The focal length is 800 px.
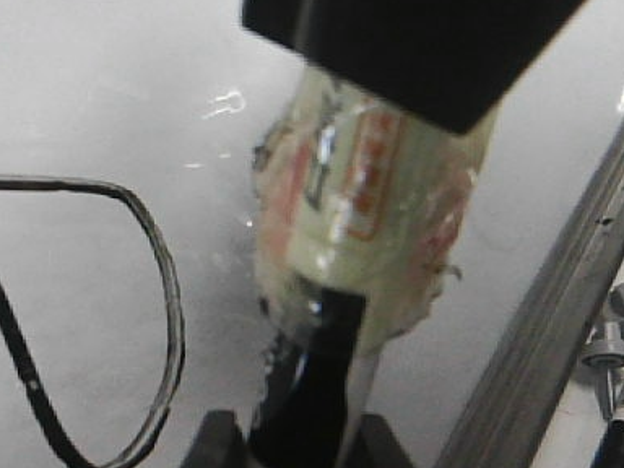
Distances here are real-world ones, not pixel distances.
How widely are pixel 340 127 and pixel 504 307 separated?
14.1 cm

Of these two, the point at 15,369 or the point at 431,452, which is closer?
the point at 15,369

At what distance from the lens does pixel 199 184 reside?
189 mm

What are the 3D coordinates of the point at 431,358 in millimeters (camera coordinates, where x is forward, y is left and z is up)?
(204, -30, -32)

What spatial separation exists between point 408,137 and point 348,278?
0.019m

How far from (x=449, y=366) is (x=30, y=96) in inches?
4.72

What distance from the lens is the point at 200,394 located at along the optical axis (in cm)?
17.1

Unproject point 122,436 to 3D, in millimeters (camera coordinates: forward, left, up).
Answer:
(159, 38, -40)

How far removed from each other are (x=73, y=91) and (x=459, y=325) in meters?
0.113

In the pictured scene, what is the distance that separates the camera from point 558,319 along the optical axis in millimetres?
225

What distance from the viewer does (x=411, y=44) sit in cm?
7.7

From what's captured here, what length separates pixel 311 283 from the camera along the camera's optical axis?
3.96 inches

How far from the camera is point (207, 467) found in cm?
9.3

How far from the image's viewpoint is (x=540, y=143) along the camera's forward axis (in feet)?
0.837

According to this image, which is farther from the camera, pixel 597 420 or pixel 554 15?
pixel 597 420

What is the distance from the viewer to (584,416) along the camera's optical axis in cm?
38.9

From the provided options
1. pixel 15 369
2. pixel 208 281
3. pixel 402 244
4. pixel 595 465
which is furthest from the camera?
pixel 595 465

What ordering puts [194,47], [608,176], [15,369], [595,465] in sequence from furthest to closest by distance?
[595,465] > [608,176] > [194,47] > [15,369]

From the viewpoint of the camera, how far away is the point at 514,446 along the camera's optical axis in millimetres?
200

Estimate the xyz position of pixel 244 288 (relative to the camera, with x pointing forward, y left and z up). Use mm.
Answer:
(185, 16, -13)

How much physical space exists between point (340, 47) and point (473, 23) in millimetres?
13

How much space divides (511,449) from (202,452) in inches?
4.82

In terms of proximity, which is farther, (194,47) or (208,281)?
(194,47)
